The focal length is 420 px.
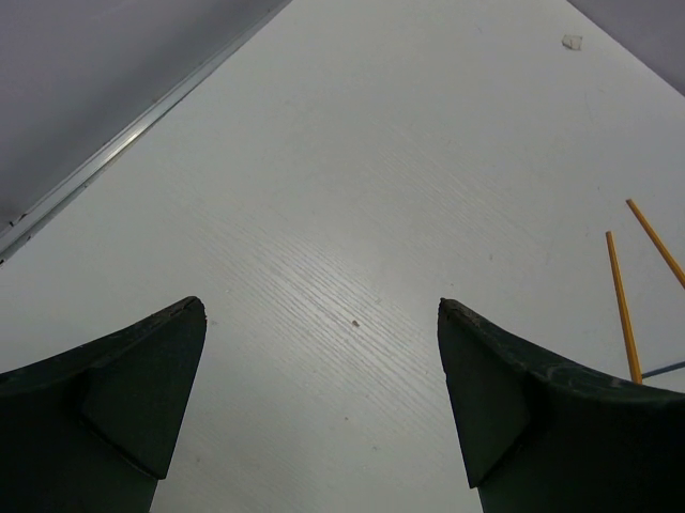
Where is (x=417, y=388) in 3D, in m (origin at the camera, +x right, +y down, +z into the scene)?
(0.073, 0.112, 0.367)

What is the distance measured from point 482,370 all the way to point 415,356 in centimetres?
27.9

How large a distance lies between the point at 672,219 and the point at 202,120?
0.517 m

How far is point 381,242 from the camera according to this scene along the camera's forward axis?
39.2cm

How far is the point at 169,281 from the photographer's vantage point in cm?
34.8

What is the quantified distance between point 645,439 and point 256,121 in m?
0.395

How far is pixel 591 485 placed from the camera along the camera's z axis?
6.3 cm

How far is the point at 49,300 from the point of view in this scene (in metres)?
0.327

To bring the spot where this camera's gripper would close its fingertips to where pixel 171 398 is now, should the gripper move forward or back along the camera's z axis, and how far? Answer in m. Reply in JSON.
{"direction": "back", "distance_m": 0.030}

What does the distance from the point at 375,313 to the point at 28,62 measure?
32.4cm

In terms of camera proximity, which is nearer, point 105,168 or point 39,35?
point 39,35

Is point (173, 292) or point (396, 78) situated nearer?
point (173, 292)

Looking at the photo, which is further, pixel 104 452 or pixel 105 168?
pixel 105 168

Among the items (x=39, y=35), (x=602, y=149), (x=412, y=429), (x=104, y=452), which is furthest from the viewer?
(x=602, y=149)

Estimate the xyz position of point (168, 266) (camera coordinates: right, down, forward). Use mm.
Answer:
(-139, 5, 350)

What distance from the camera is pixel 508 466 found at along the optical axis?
3.44 inches

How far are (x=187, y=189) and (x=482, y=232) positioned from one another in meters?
0.282

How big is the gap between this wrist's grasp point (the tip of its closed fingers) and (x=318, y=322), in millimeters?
217

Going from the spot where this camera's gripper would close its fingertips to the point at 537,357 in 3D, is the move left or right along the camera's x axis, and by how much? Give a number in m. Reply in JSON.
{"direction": "right", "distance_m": 0.049}

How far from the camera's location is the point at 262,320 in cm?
35.5

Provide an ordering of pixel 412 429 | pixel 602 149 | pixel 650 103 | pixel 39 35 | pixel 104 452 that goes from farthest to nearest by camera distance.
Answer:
pixel 650 103 > pixel 602 149 > pixel 412 429 > pixel 39 35 > pixel 104 452

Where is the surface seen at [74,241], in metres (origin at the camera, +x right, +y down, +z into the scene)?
(-0.213, -0.016, 0.341)

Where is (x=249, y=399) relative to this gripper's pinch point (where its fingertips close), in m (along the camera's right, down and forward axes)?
(-0.063, 0.095, 0.189)

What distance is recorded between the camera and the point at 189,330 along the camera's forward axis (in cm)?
13.5

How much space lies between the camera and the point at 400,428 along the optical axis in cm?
35.6

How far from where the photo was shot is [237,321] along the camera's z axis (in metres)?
0.351
